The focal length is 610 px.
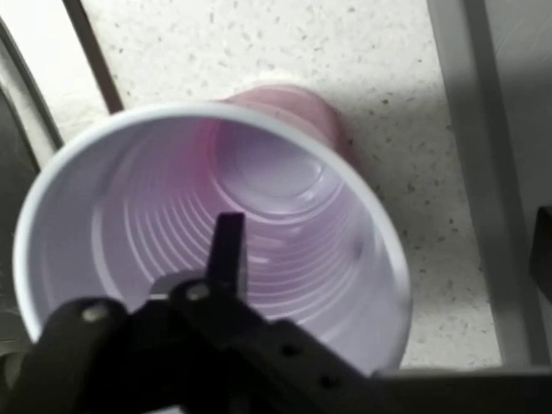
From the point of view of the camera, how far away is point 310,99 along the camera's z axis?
0.232m

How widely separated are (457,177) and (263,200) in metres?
0.078

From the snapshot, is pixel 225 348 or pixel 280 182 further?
pixel 280 182

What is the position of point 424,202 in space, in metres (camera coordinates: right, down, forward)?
(0.060, -0.002, 0.246)

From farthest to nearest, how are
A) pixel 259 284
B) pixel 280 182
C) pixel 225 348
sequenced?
pixel 280 182
pixel 259 284
pixel 225 348

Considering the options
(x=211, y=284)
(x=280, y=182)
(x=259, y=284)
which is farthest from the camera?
(x=280, y=182)

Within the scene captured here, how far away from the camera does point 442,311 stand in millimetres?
262

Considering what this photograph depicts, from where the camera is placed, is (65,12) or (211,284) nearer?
(211,284)

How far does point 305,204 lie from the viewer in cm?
24.8

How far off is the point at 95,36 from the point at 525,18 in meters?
0.164

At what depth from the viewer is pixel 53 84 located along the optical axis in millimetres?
251

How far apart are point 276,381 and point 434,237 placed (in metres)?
0.176

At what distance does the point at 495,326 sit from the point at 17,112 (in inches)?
8.70

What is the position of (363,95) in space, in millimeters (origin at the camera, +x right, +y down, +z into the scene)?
(34, -43, 235)

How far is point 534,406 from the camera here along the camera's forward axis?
9.0cm

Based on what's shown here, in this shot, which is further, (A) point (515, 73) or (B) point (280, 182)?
(B) point (280, 182)

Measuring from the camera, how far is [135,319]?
0.119 m

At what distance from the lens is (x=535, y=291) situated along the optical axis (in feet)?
0.825

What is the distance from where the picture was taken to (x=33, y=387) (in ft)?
0.309

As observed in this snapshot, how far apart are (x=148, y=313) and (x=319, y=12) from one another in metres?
0.147

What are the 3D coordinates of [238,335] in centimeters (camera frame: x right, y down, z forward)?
(-0.6, 2.1, 10.1)

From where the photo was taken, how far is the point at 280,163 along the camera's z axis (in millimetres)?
246

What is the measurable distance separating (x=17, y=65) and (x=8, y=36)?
0.012m
